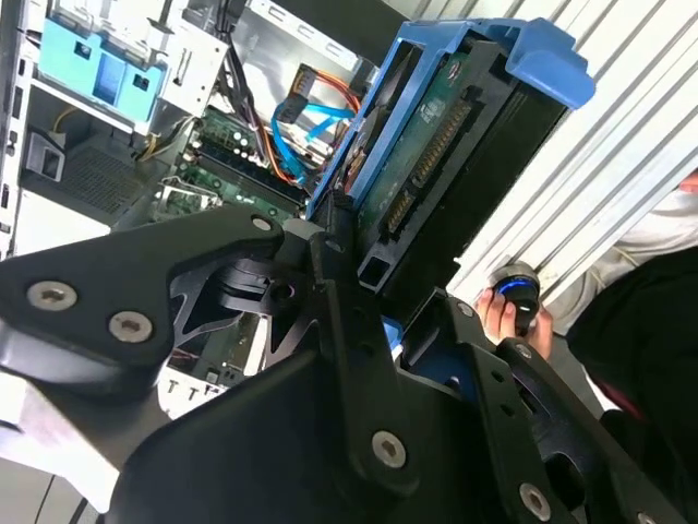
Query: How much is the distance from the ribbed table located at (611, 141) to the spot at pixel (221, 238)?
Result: They're about 53.7 cm apart.
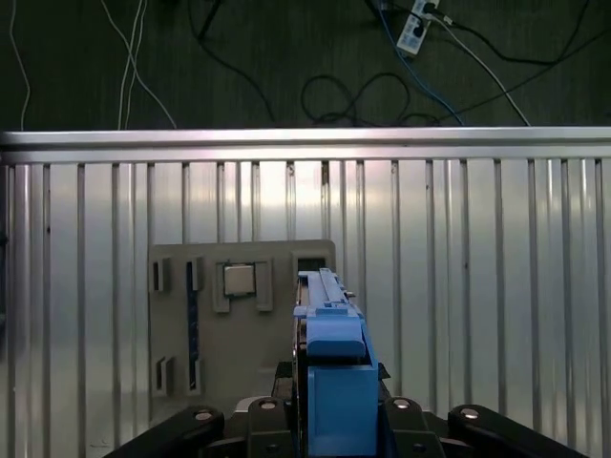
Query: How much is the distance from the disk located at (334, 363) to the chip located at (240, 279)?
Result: They're about 30.7 cm apart.
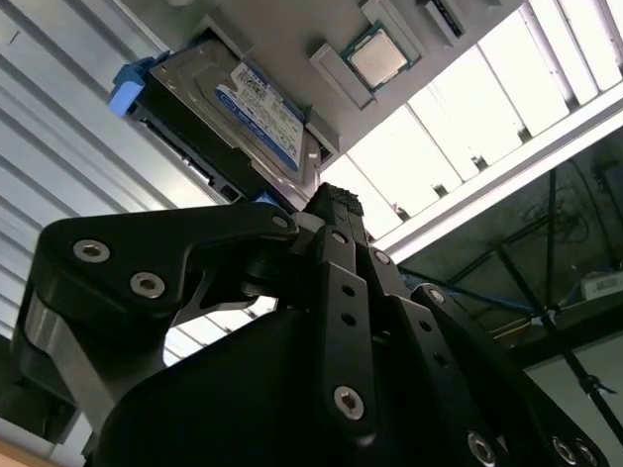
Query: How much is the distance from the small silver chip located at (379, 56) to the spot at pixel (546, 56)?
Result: They're about 12.9 cm apart.
